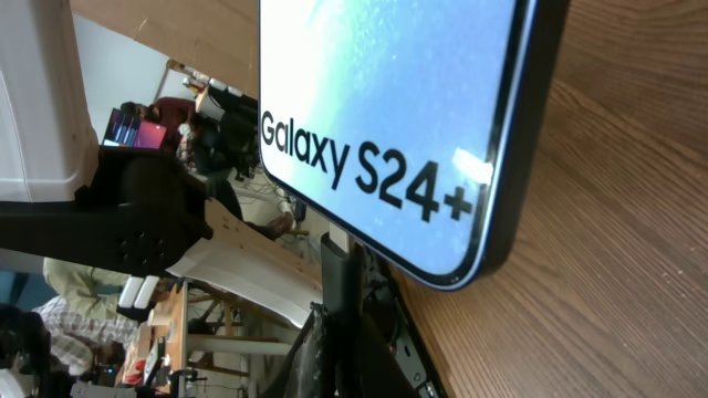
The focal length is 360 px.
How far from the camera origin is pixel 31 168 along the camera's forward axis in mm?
221

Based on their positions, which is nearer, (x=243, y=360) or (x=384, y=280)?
(x=384, y=280)

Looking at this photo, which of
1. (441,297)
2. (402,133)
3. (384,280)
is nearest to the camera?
(402,133)

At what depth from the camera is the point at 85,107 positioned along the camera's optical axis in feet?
0.779

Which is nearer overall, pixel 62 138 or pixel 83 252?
pixel 62 138

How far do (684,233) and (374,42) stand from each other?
388 mm

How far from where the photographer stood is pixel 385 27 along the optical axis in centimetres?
6.0

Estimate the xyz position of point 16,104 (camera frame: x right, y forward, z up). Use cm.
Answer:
(-19.0, 20.2, 5.3)

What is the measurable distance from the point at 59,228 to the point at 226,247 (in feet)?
0.384

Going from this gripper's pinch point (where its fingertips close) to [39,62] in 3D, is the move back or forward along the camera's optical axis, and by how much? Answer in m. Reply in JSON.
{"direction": "forward", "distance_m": 0.101}

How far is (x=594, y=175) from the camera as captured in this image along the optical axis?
38.5 centimetres

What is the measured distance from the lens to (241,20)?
2.388ft

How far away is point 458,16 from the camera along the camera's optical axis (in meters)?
0.050

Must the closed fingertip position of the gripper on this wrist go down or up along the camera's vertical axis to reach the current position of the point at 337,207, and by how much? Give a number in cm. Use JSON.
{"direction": "up", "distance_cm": 3.3}

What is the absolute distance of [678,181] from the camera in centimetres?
32.7

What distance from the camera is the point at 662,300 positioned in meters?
0.313

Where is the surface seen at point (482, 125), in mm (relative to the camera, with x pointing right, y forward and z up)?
(18, 49, 10)

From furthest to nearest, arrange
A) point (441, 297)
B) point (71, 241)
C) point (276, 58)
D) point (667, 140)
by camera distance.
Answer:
point (441, 297), point (667, 140), point (71, 241), point (276, 58)

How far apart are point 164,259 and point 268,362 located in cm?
237.1

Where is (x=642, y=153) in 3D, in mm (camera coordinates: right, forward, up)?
(292, 356, 45)

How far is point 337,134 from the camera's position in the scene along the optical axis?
7.1cm

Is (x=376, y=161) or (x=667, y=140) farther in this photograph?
(x=667, y=140)

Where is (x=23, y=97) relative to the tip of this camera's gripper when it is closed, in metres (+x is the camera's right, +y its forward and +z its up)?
(-0.185, 0.107, 0.091)

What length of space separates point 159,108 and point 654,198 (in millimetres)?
3222

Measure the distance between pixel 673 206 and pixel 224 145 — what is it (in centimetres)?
331.9

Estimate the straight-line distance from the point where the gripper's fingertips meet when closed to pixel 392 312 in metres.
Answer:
0.445

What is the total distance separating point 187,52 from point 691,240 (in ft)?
2.668
